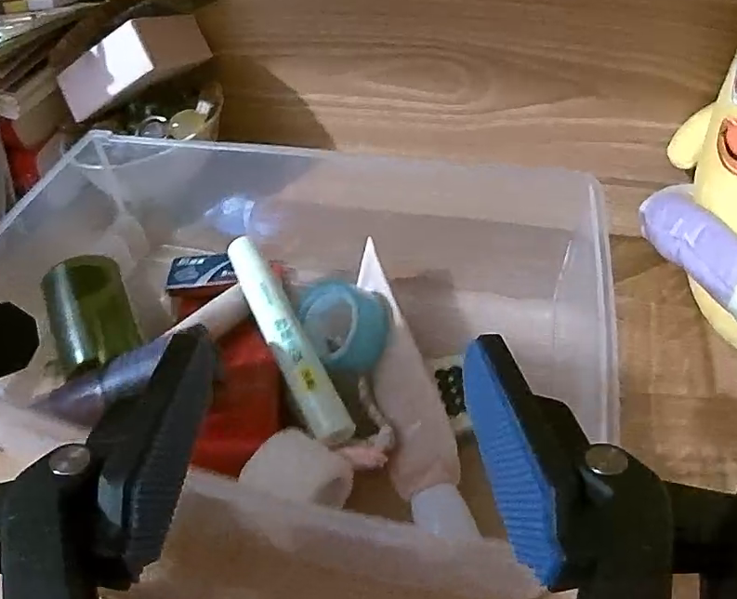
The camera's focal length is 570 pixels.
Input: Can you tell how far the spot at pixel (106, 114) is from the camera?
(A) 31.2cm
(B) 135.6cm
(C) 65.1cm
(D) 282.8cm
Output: (A) 31.2cm
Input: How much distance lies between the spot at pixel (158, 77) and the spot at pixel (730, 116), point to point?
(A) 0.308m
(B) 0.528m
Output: (A) 0.308m
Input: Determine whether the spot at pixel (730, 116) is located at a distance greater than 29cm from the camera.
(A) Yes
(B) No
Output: (B) No
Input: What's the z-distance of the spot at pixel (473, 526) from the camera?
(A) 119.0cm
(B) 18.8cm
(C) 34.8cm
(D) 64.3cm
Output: (B) 18.8cm
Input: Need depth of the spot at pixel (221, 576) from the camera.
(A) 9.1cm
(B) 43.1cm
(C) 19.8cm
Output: (C) 19.8cm
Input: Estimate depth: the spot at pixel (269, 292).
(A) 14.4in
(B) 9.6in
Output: (B) 9.6in
